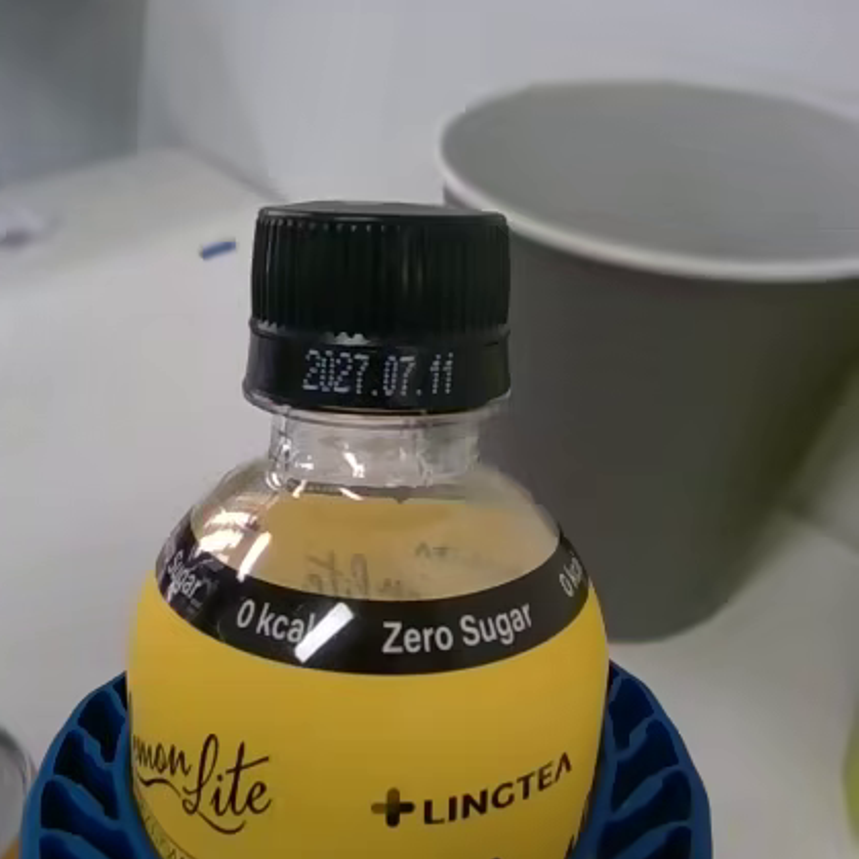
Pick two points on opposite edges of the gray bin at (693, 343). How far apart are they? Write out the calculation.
True span ≈ 29.0 cm
Edge pixels: (648, 83), (648, 640)
Apparent span = 640 - 83 = 557 px
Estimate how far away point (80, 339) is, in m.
0.68
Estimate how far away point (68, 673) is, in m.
0.42
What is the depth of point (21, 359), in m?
0.66
